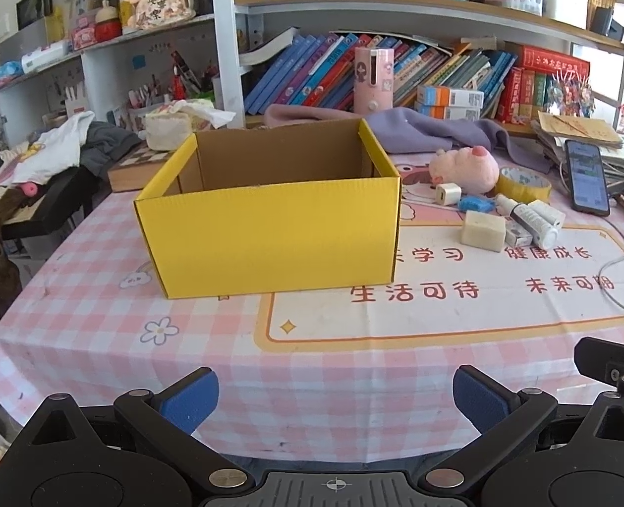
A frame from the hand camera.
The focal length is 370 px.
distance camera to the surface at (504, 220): 415 millimeters
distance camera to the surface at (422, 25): 807 millimeters
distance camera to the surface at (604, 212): 472 millimeters
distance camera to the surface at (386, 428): 336 millimeters
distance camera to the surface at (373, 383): 294 millimeters
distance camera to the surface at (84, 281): 409 millimeters
